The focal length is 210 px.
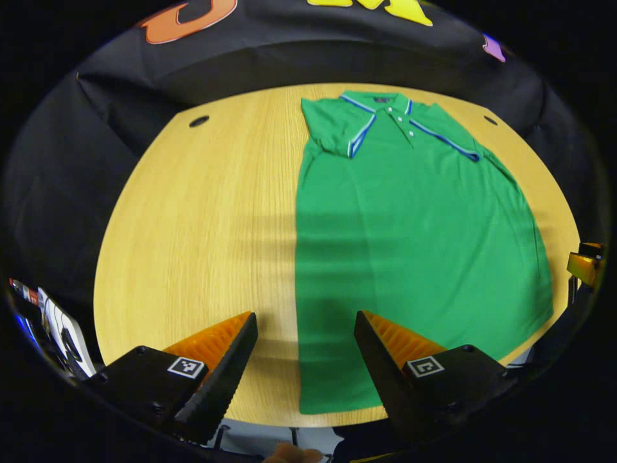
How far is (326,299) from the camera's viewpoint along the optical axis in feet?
0.593

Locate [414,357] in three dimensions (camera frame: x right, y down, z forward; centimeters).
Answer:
(5.2, 7.0, 7.3)

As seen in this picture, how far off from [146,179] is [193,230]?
0.693ft

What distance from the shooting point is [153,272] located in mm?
206

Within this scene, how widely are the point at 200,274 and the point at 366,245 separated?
0.599ft

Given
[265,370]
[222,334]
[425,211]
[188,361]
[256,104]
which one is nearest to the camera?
[188,361]

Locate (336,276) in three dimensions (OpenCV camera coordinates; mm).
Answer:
(27, 48, 191)

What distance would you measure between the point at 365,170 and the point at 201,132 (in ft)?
1.162

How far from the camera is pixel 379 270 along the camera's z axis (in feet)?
0.622

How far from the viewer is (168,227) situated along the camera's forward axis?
237 mm

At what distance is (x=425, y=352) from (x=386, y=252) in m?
0.132

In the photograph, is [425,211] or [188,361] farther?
[425,211]

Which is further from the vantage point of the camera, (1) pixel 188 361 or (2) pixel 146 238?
(2) pixel 146 238

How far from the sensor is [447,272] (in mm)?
181

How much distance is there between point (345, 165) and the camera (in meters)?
0.259

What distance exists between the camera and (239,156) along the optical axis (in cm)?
29.1

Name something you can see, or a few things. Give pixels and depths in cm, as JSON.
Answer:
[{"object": "pale wooden table", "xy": [202, 212], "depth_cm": 24.3}]

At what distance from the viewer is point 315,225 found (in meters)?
0.219
